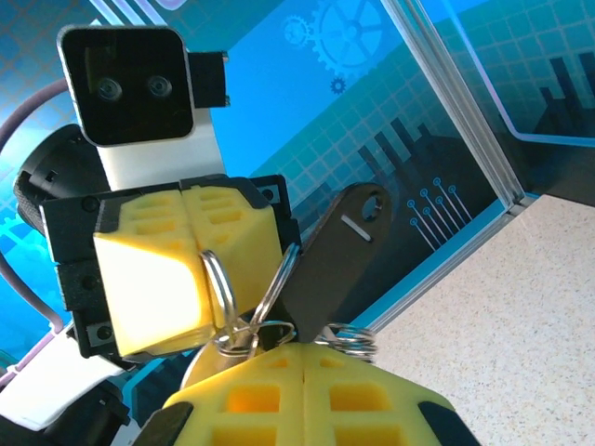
Query: What's the range from the camera to the surface at (529, 124)?
Result: 62.9 centimeters
Query: distance from camera to the small black-plastic-headed key near (339, 251)?
Result: 9.1 centimeters
Query: Which object, the surface at (327, 409) or the surface at (138, 128), has more distance to the camera?
Result: The surface at (138, 128)
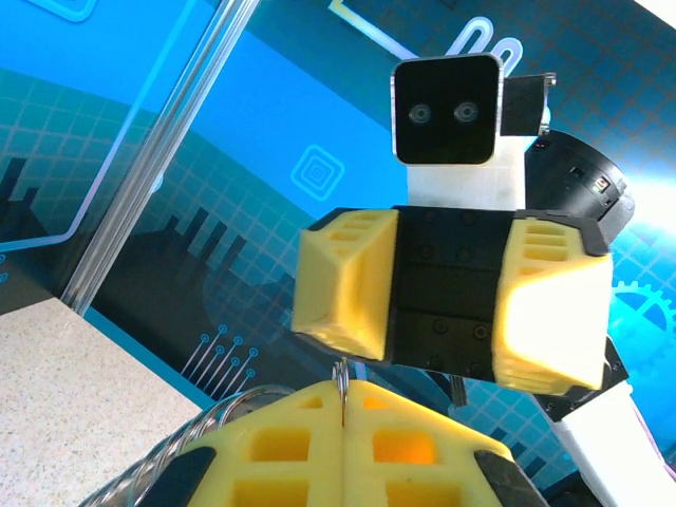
Query: What's the range from the camera to the aluminium post near (158, 158)?
Result: 71.7 centimeters
Query: distance from camera to the surface at (551, 116)?
Result: 60.9 centimeters
Query: Which object, the surface at (563, 304) or the surface at (436, 278), has more distance to the camera?
Result: The surface at (436, 278)
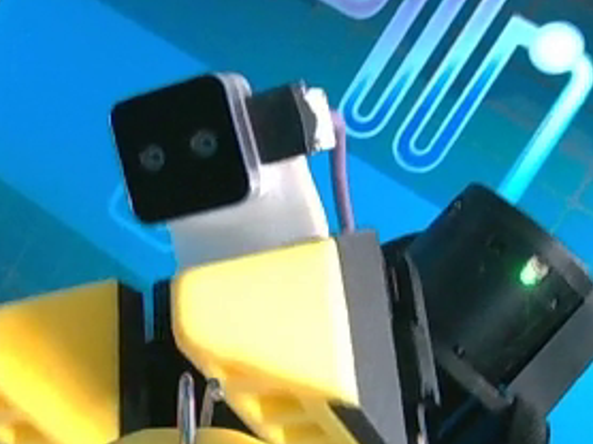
Query: What's the range from the camera to the surface at (348, 381)?
Result: 16.2 centimeters
Query: distance from camera to the surface at (105, 65)?
Result: 72.5 centimeters
Query: Which object, the surface at (389, 50) or the surface at (62, 368), has more distance to the camera?
Result: The surface at (389, 50)
